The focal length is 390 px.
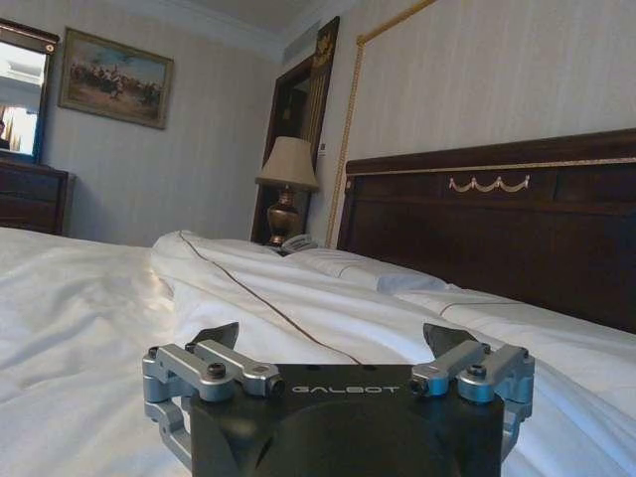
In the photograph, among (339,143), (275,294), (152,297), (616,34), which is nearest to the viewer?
(275,294)

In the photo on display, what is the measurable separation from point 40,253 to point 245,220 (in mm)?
2794

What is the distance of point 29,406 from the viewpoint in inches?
14.69

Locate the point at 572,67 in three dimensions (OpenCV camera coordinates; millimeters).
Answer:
(817, -555, 1210)

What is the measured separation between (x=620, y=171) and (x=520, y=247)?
1.130ft

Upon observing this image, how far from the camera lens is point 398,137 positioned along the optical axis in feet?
6.395

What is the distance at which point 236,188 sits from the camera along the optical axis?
3.719 metres

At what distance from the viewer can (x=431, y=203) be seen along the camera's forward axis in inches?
64.15

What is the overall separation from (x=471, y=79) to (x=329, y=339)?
1.480 metres

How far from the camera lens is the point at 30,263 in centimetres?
85.9

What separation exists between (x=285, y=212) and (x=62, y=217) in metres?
1.610

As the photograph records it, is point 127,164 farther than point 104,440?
Yes

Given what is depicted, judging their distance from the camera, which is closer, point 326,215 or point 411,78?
point 411,78

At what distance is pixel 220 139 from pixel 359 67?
1670mm

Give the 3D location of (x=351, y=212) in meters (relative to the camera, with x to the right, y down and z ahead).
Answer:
(0.211, -0.171, 2.166)

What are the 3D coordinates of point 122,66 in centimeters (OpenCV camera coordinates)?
(-156.4, -145.6, 316.6)

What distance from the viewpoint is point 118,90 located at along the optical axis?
3.179m

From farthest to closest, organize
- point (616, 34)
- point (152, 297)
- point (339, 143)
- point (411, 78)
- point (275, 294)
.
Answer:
point (339, 143) → point (411, 78) → point (616, 34) → point (152, 297) → point (275, 294)

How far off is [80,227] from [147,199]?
0.569 m

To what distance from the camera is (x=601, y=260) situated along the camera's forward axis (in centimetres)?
104.2

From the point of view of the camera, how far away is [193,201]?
11.689 ft

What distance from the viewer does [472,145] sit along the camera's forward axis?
1.526 metres

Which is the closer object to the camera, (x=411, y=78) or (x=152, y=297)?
(x=152, y=297)
